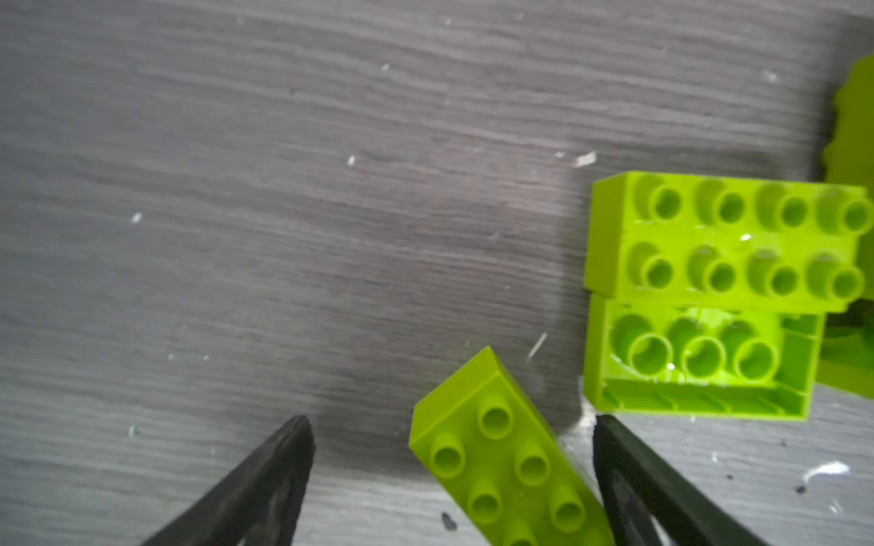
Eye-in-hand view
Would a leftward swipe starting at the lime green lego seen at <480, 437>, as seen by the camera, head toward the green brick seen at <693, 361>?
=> no
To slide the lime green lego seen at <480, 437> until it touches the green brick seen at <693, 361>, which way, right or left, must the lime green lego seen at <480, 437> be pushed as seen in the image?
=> right
